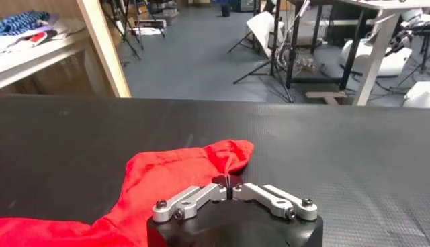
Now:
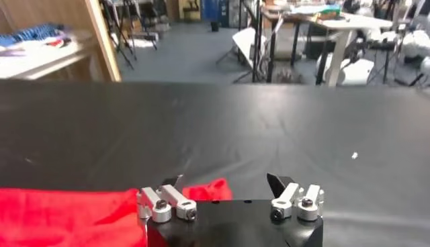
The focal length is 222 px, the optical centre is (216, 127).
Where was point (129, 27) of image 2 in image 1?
[135, 13]
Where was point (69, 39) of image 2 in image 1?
[55, 32]
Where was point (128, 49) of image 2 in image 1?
[134, 37]
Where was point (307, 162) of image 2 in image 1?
out of view
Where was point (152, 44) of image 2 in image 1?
[159, 32]
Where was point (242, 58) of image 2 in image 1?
[257, 46]
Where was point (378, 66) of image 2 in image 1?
[415, 51]
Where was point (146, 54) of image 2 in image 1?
[154, 43]
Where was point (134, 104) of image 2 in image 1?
[121, 149]
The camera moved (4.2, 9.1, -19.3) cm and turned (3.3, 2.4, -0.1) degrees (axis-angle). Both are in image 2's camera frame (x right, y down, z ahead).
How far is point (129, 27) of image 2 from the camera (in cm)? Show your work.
In image 1: (135, 13)
Lens distortion: small
With the camera's turn undone = (135, 13) rotated by (-3.3, -2.4, 0.1) degrees = (127, 27)
Disparity in x = 127 - 129 = -2 px, too small to triangulate
Depth by eye ≈ 450.3 cm
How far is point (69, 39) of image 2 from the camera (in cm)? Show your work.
In image 1: (55, 32)
Lens distortion: small
With the camera's turn undone = (55, 32) rotated by (-3.3, -2.4, 0.1) degrees = (44, 44)
Disparity in x = 44 - 69 = -25 px
Pixels from centre = 44 - 216 = -172 px
Depth = (focal length × move right - pixels from centre × move ahead) / disparity = (222 × 4.2 - (-172) × (-19.3)) / (-25) = (932.4 - 3319.6) / (-25) = -2387.2 / (-25) = 95.5 cm
